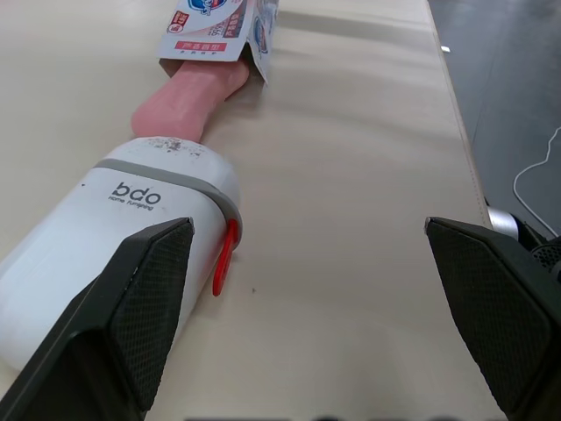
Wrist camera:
### What's the depth to pixel x=210, y=324, in cm? Return JSON.
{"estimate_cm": 13.1}

### how about pixel x=192, y=154, is it farther than 40cm from the camera
Return JSON.
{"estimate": false}

### I want to know how far pixel x=221, y=331 is from the camera. In cm, please. Return JSON.
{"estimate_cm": 12.8}

### Which one is closer up, pixel x=169, y=245 or pixel x=299, y=378? Return JSON.
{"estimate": "pixel x=169, y=245"}

### Give the depth of pixel x=255, y=308 relative to the camera. In cm, please. Return JSON.
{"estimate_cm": 13.7}

### depth of pixel x=387, y=155
In cm, please. Return JSON.
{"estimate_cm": 23.1}

### What distance is there between pixel x=299, y=378 and pixel x=221, y=331, in cm? Return JSON.
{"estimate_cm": 3.3}

### For the log: distance between pixel x=210, y=324 and pixel x=169, y=245, in cm? Return JSON.
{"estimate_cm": 6.0}

